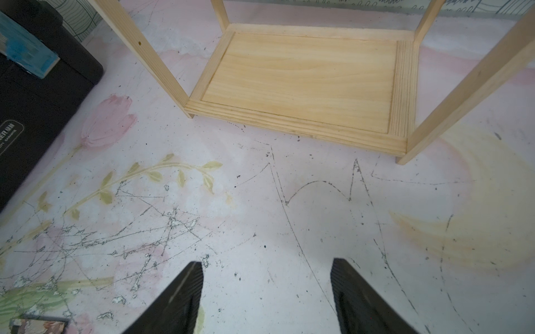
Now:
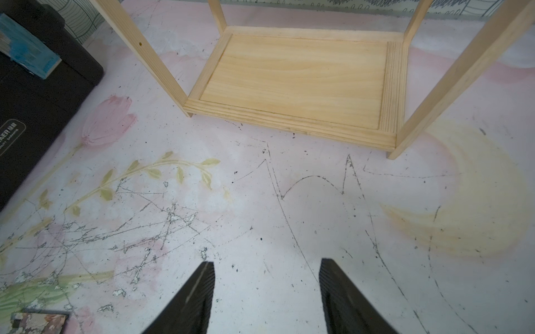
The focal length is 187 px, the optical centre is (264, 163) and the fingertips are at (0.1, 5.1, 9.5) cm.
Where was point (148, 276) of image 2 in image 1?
[148, 283]
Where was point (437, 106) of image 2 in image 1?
[455, 112]
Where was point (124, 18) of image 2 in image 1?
[122, 16]
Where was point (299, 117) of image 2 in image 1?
[304, 119]
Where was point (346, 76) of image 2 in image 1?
[354, 77]
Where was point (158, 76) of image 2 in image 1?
[158, 76]
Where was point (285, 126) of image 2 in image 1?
[290, 129]
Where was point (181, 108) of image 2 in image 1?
[182, 108]
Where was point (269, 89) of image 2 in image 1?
[273, 90]
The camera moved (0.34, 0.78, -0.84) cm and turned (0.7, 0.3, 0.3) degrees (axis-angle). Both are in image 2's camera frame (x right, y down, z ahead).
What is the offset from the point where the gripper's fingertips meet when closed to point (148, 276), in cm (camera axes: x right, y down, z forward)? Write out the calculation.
In image 1: (148, 283)
Lens distortion: small
With the camera's turn undone = (148, 283) rotated by (-0.7, -0.3, -0.3) degrees = (146, 287)
Parallax in y = 287 - 276 = 11 px
Pixels from centre = 287 - 163 = 124 px
Depth = (focal length * move down - pixels from centre * move ahead) / parallax = (187 * 0.78 - 124 * (-0.84)) / 11 = (145.86 - (-104.16)) / 11 = 250.02 / 11 = 22.7 cm
Right of the camera ~ -14.2 cm
Down from the camera ~ 12.8 cm
Offset = (right, down, depth) - fingertips = (-14.2, 12.8, 22.7) - (0.1, 5.1, 9.5) = (-14.3, 7.7, 13.2) cm
Is that point where the fingertips would close? no
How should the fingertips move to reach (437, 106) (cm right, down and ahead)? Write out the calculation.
In image 1: (455, 112)
Lens distortion: small
With the camera's turn undone = (455, 112) rotated by (-0.7, -0.3, -0.3) degrees = (452, 114)
Parallax in x = 452 - 437 = 15 px
Pixels from centre = 452 - 264 = 188 px
Depth = (focal length * move right - pixels from centre * move ahead) / parallax = (187 * 0.34 - 188 * (-0.84)) / 15 = (63.58 - (-157.92)) / 15 = 221.5 / 15 = 14.8 cm
Right of the camera ~ 13.7 cm
Down from the camera ~ -4.2 cm
Offset = (right, down, depth) - fingertips = (13.7, -4.2, 14.8) - (0.1, 5.1, 9.5) = (13.6, -9.3, 5.3) cm
Is that point where the fingertips would close? no
